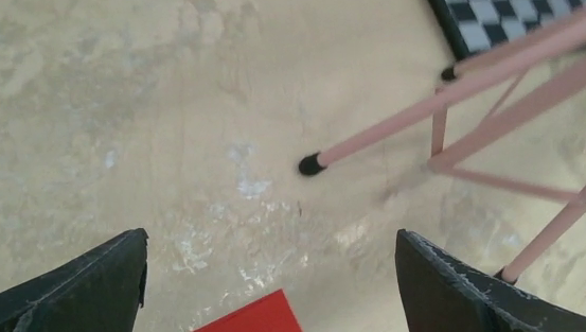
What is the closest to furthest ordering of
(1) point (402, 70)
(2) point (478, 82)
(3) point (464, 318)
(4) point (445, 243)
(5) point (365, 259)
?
(3) point (464, 318)
(2) point (478, 82)
(5) point (365, 259)
(4) point (445, 243)
(1) point (402, 70)

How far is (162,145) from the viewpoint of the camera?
0.406 m

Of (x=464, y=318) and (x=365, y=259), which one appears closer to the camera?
(x=464, y=318)

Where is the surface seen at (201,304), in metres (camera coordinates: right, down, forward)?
(-0.074, 0.112, 0.367)

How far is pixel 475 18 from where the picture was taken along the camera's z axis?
1.853ft

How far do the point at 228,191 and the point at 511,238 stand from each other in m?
0.305

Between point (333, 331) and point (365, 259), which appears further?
point (365, 259)

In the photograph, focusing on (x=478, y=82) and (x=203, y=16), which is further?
(x=203, y=16)

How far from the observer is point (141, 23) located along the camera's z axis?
17.52 inches

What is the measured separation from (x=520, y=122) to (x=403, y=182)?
138mm

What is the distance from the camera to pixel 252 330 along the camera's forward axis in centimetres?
37.1

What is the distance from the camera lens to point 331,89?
485 mm

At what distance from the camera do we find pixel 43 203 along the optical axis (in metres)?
0.360

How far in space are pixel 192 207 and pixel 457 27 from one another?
385 mm

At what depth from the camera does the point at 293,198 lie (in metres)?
0.425

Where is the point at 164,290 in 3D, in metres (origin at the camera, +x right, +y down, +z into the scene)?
(-0.102, 0.099, 0.363)

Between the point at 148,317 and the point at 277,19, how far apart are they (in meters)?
0.327

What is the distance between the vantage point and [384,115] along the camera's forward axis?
49.3 cm

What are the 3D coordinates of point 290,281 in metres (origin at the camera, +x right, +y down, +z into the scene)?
(-0.002, 0.100, 0.395)

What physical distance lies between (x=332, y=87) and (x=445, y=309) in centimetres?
40.1

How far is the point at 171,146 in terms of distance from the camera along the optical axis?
40.8 cm

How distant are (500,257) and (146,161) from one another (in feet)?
1.195

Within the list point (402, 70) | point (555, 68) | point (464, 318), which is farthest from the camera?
point (555, 68)
